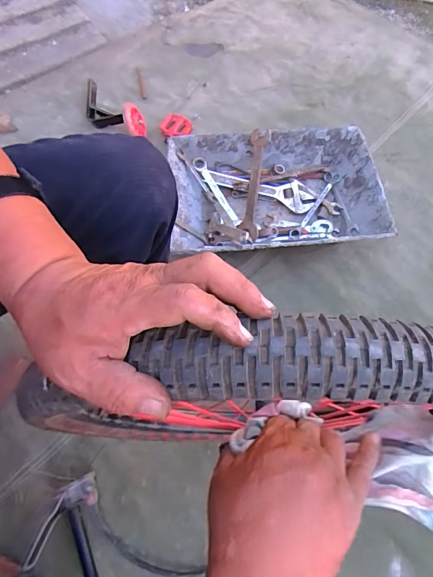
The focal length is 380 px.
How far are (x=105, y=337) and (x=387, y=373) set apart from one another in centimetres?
17.1

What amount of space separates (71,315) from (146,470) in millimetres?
576

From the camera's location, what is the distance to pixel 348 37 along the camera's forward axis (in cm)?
109.1

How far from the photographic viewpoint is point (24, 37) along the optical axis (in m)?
1.084

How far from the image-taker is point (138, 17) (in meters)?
1.180

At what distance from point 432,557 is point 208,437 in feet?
1.332

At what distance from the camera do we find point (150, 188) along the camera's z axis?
410 millimetres

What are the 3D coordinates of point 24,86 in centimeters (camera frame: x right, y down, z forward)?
(-56.4, -60.4, 107.1)

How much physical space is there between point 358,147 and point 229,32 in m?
0.740

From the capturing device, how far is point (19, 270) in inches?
10.51

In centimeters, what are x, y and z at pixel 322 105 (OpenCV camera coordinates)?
(31.0, -54.0, 100.1)

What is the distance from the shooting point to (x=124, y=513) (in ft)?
2.338

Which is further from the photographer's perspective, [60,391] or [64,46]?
[64,46]

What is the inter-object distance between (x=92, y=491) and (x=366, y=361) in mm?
640

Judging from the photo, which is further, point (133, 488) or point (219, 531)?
point (133, 488)

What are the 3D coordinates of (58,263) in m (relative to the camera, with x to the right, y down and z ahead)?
(-0.109, -0.022, 0.277)

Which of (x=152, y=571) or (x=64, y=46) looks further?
(x=64, y=46)

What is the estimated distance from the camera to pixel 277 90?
3.449 feet

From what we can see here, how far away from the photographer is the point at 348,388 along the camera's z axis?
0.239 metres

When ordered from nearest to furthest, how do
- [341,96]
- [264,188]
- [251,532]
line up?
[251,532], [264,188], [341,96]

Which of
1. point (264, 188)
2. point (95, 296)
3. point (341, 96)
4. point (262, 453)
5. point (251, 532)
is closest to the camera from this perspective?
point (95, 296)

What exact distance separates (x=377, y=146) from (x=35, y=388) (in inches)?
38.12

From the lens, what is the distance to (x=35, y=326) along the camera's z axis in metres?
0.255
